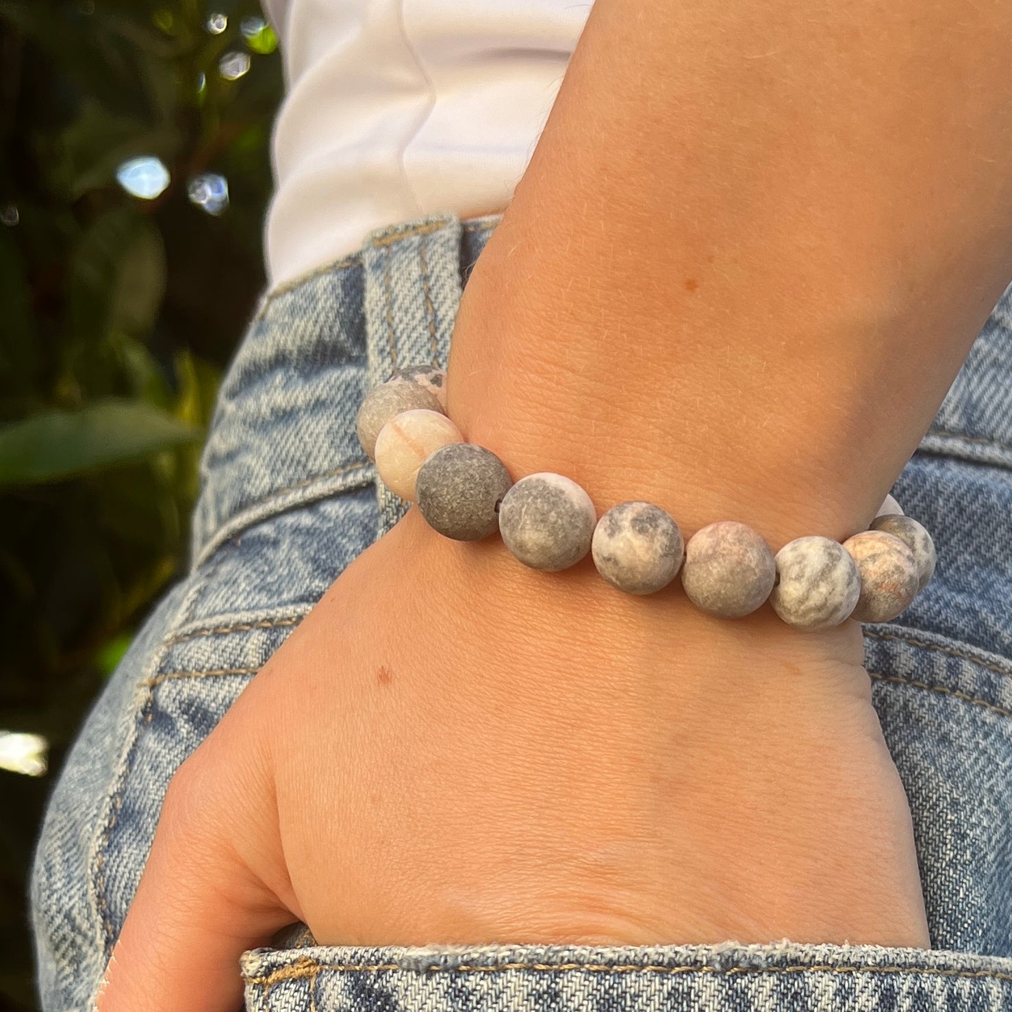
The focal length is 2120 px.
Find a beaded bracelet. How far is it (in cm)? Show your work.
Pixel: (635, 525)
Opposite edges: (365, 451), (908, 603)
Size in the image = sqrt((908 - 365)**2 + (603 - 451)**2) = 564 px
Real size ~ 6.2 cm
Distance from the camera = focal length * real size / size in the image = 2120 * 6.2 / 564 = 23.3 cm
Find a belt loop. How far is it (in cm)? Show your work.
Pixel: (411, 294)
Opposite edges: (389, 379), (437, 216)
Size in the image = sqrt((437 - 389)**2 + (379 - 216)**2) = 170 px
Real size ~ 2.2 cm
Distance from the camera = focal length * real size / size in the image = 2120 * 2.2 / 170 = 27.4 cm
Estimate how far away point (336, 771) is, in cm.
24.0
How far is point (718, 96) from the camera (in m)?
0.22
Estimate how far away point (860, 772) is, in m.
0.24
